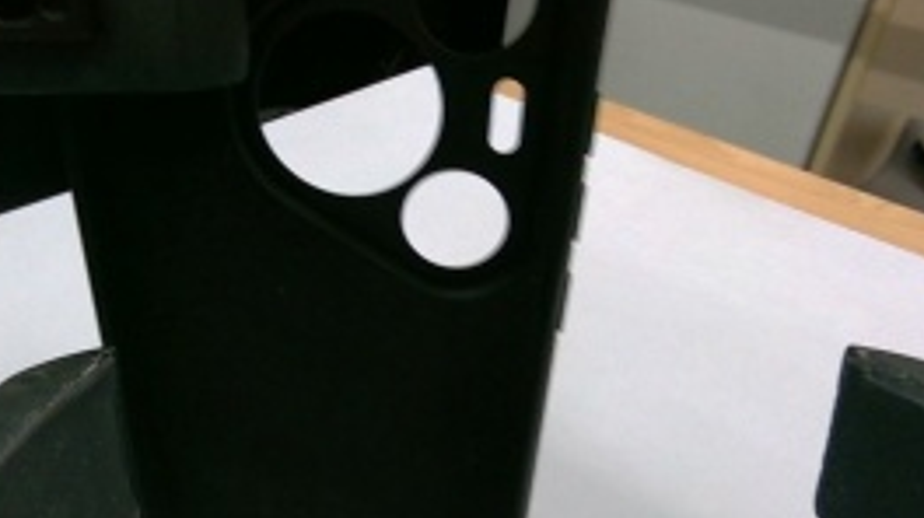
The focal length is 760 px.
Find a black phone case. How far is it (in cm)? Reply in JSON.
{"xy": [334, 362], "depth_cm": 13.6}
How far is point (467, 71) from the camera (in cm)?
11.4
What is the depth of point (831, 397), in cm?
31.0
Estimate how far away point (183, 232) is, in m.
0.127
